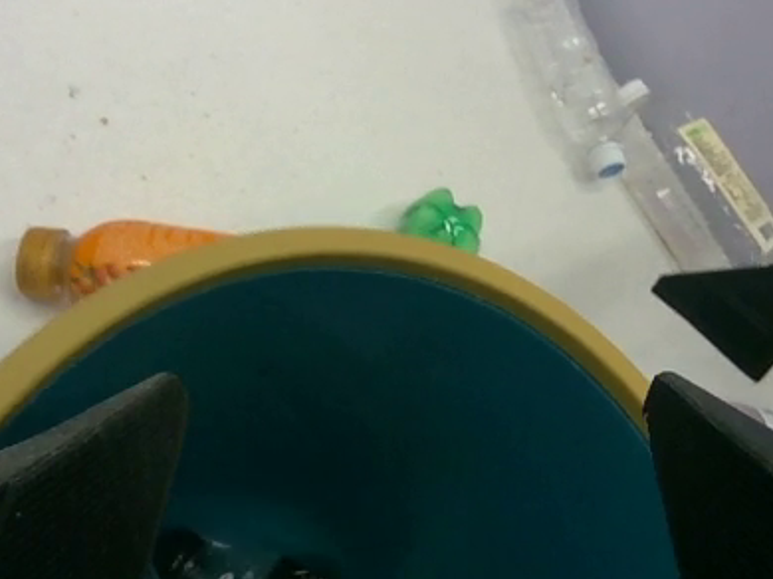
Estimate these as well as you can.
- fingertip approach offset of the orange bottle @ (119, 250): 21.7cm
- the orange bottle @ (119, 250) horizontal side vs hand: left
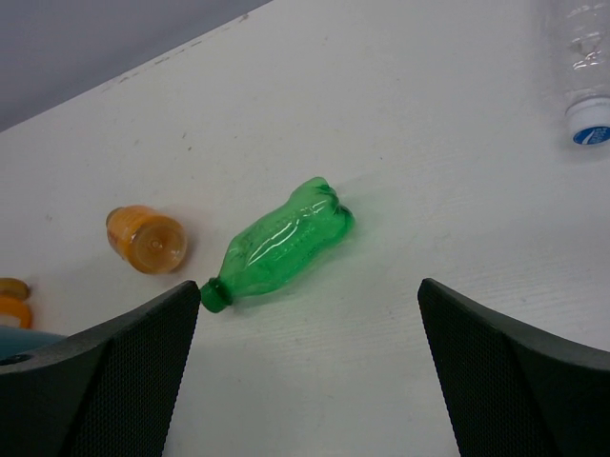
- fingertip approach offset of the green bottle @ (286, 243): 12.2cm
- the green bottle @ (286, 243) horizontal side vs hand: left
